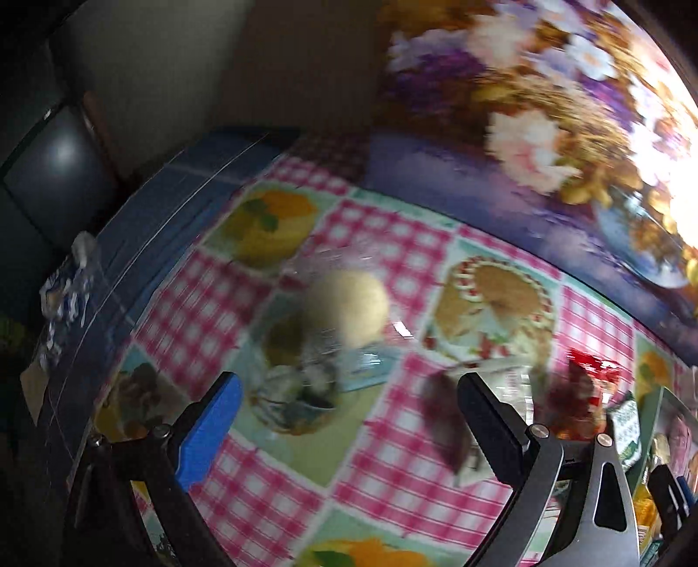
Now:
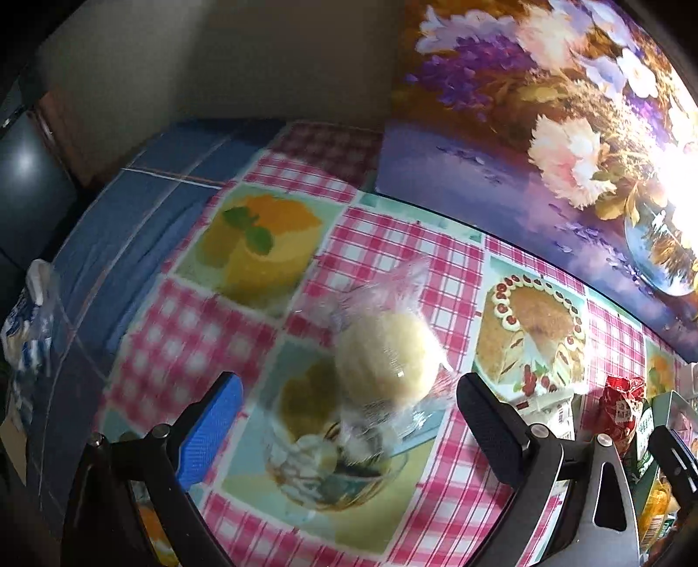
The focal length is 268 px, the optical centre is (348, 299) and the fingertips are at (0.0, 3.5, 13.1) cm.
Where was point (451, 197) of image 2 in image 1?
[426, 191]
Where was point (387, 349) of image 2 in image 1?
[342, 301]
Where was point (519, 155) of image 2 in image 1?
[479, 149]
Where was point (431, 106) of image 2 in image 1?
[403, 115]
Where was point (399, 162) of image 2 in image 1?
[383, 162]
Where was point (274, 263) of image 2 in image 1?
[277, 239]
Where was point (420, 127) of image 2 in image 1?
[397, 132]
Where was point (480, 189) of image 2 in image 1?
[450, 182]
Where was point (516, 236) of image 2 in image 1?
[487, 223]
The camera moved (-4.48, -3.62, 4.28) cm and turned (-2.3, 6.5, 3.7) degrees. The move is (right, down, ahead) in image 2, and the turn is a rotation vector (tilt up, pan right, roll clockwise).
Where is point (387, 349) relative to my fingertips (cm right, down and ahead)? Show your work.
Same point in image 1: (342, 301)
Lens distortion: small
Without the rotation = (342, 301) rotated by (2.3, -6.5, -3.7) degrees = (311, 292)
Disparity in x = 311 - 387 = -76 px
Pixels from centre = 311 - 348 = -37 px
Depth = (focal length × move right - pixels from centre × move ahead) / disparity = (268 × (-4.48) - (-37) × 4.28) / (-76) = (-1200.64 - (-158.36)) / (-76) = -1042.28 / (-76) = 13.7 cm
Right of the camera = (x - centre x) × depth / focal length = (387 - 348) × 13.7 / 268 = 2.0 cm
Down from the camera = (y - centre y) × depth / focal length = (349 - 299) × 13.7 / 268 = 2.6 cm
From the fingertips = (right, down, depth) - fingertips = (2.0, 2.6, 13.7) - (0.0, 3.5, 13.1) = (2.0, -0.9, 0.6) cm
Between the fingers? maybe
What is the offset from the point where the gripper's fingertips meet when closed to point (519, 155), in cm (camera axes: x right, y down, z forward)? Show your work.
Same point in image 1: (479, 149)
Lens distortion: too large to triangulate
Depth ≈ 15.1 cm
Right of the camera ≈ 13.0 cm
Down from the camera ≈ -10.9 cm
From the fingertips = (right, down, depth) - fingertips = (13.0, -10.9, 15.1) - (0.0, 3.5, 13.1) = (13.0, -14.4, 2.0) cm
Between the fingers? no
